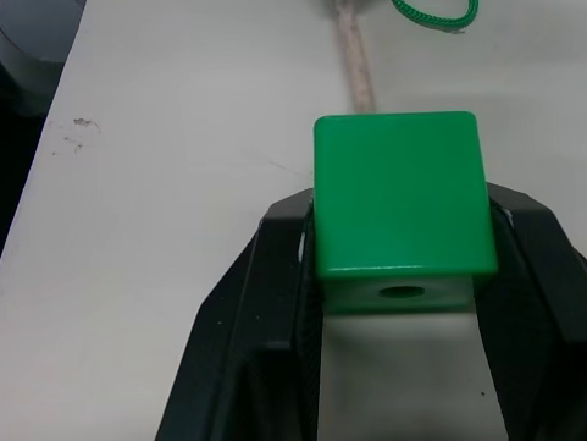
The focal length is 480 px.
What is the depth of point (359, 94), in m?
0.117
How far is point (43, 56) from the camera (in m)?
0.283
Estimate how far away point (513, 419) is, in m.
0.070
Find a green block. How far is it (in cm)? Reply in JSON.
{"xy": [400, 197], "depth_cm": 7.7}
